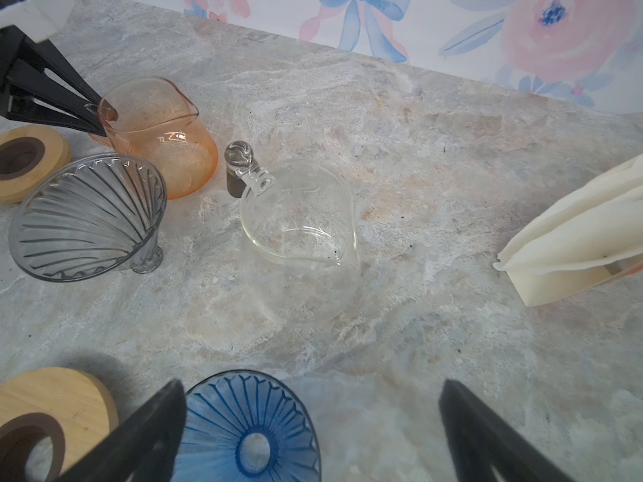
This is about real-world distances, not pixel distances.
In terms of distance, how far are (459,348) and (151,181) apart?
1.000 ft

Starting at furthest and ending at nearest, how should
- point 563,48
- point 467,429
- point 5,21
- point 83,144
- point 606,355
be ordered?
point 563,48 > point 83,144 > point 606,355 > point 5,21 > point 467,429

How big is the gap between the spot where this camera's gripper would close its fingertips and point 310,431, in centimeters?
7.4

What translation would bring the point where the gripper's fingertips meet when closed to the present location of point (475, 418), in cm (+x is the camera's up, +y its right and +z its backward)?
(0.8, 4.3, 2.5)

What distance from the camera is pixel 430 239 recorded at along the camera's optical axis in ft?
0.982

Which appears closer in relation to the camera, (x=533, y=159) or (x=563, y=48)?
(x=533, y=159)

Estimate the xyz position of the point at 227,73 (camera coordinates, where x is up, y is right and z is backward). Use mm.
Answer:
(243, -146, -413)

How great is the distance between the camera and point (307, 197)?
317 millimetres

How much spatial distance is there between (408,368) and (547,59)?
458 millimetres

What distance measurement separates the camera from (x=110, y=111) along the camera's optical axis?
263 mm

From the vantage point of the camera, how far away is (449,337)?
0.254 m

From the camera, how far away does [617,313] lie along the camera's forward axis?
0.271 m

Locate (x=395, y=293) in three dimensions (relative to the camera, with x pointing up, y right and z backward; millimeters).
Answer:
(-49, 73, -270)

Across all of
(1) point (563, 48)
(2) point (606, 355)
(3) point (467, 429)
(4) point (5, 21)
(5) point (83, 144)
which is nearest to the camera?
(3) point (467, 429)

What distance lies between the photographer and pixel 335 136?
0.363 meters

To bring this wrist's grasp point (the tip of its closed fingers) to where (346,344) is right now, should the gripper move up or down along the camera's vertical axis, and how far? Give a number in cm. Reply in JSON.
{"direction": "down", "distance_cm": 3.8}

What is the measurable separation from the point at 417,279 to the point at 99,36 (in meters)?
0.621

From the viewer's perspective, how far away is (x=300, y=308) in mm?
260

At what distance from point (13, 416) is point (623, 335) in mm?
514

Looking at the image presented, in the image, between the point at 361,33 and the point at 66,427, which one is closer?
the point at 66,427

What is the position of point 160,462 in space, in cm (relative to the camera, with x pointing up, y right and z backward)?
(-6.6, -5.2, -8.5)

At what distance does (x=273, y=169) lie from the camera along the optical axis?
0.332 meters

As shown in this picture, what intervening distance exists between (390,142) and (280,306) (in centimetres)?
24.6

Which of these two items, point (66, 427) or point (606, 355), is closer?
point (66, 427)

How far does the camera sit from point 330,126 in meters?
0.372

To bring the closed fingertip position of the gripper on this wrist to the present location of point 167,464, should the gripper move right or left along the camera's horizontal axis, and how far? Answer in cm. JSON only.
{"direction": "left", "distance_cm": 4.6}

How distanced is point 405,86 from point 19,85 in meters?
0.438
